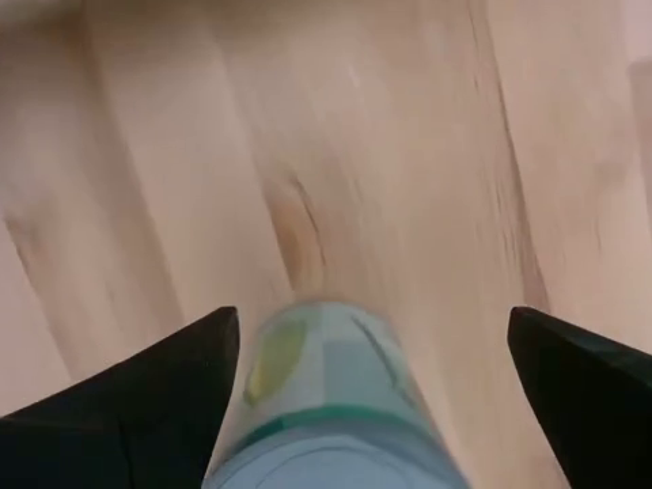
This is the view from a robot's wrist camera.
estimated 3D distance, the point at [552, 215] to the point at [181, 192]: 0.133 m
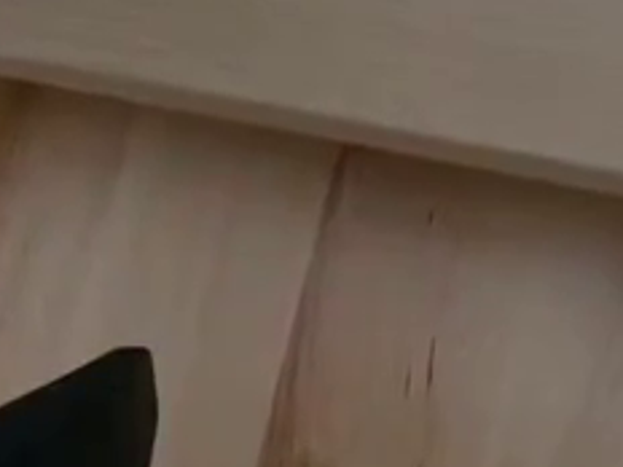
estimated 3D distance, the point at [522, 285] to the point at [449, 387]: 0.029 m
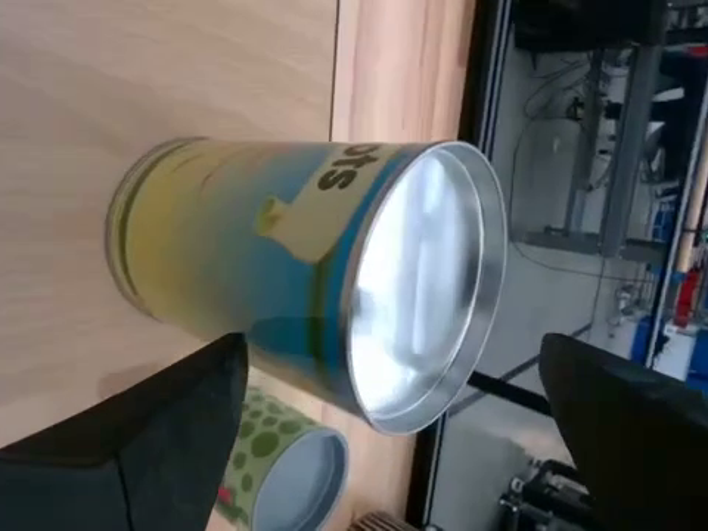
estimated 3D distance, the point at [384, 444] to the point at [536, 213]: 2.671 m
